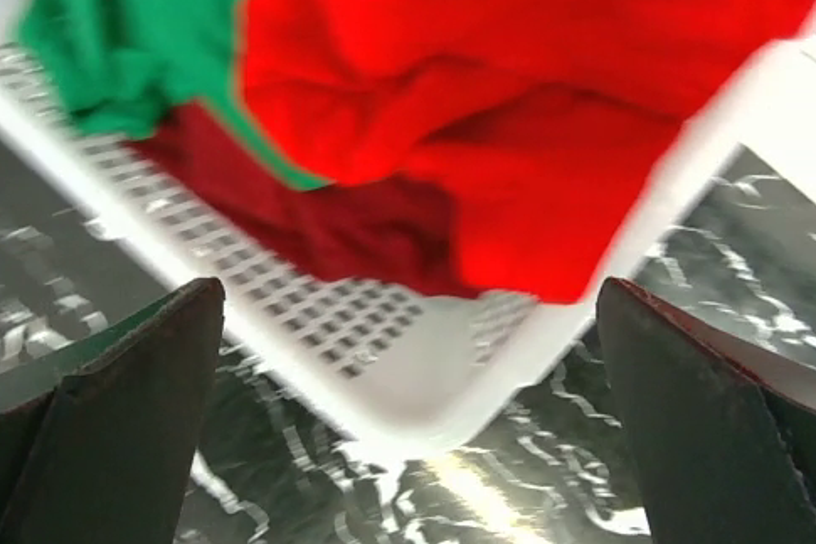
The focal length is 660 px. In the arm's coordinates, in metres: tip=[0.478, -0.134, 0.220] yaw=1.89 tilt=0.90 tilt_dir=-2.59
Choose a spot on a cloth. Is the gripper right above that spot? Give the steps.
Cloth: pixel (500, 2)
Where the gripper would land: (461, 273)
Error right in the picture ≈ 0.014 m
Error up in the picture ≈ 0.078 m
Picture right, in the arm's axes = (cos(yaw), sin(yaw)) = (cos(1.89), sin(1.89)) = (-0.314, 0.949)
Picture up, in the arm's axes = (-sin(yaw), cos(yaw)) = (-0.949, -0.314)
Move = error right × picture right + error up × picture up = 0.014 × (-0.314, 0.949) + 0.078 × (-0.949, -0.314) = (-0.078, -0.011) m
Target = tip + move = (0.478, -0.134) + (-0.078, -0.011) = (0.400, -0.145) m
Length of the move = √((-0.078)² + (-0.011)²) = 0.079 m
Lined up (within 0.02 m)? 0.079 ≥ 0.02, so no
